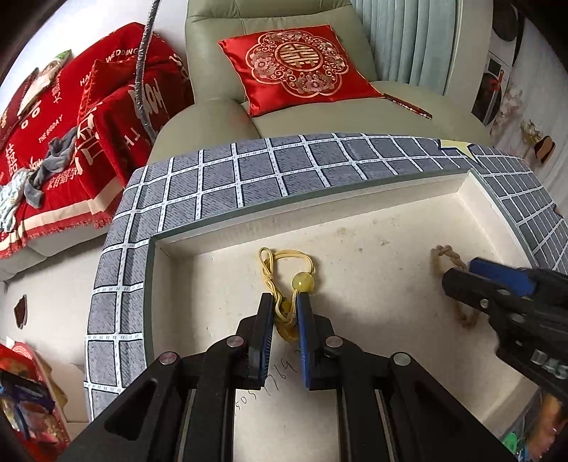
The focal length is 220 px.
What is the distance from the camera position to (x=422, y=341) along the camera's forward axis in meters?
0.110

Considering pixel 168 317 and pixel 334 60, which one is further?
pixel 334 60

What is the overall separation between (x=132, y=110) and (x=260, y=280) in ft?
2.271

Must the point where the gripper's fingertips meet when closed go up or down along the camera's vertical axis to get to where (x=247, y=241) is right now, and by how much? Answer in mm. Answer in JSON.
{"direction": "up", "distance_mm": 36}

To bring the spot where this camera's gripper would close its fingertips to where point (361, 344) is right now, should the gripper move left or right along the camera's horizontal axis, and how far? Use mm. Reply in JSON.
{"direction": "right", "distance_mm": 44}

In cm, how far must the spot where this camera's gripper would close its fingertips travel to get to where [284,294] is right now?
0.5

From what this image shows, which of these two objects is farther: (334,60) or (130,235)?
(334,60)

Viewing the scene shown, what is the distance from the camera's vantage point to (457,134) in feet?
1.318

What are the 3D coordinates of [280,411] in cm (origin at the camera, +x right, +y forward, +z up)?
(-0.3, 9.6, -9.4)

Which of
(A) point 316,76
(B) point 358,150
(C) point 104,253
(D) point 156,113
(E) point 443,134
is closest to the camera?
(C) point 104,253

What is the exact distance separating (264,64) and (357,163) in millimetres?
522

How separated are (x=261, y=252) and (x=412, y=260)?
11.0cm

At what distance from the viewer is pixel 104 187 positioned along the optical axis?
0.472 m

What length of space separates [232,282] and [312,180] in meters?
0.117

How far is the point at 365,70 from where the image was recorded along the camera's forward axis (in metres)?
0.664

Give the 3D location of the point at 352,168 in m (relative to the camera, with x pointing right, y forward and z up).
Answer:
(0.066, 0.203, 0.074)

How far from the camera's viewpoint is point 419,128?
1.343 feet

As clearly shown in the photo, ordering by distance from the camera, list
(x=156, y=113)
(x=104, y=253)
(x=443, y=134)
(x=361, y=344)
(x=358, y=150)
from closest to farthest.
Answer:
(x=361, y=344) < (x=104, y=253) < (x=358, y=150) < (x=443, y=134) < (x=156, y=113)

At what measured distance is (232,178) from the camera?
0.675 ft

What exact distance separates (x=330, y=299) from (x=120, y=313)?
162 mm

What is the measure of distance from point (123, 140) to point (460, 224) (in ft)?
2.348

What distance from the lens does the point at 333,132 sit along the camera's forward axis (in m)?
0.421

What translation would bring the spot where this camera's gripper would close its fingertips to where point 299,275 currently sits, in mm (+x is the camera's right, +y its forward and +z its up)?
(8, 4, 15)

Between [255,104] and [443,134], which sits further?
[255,104]

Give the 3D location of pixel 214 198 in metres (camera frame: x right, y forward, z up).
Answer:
(-0.066, 0.191, 0.040)

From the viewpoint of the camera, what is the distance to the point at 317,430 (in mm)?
88

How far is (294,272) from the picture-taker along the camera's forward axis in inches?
5.61
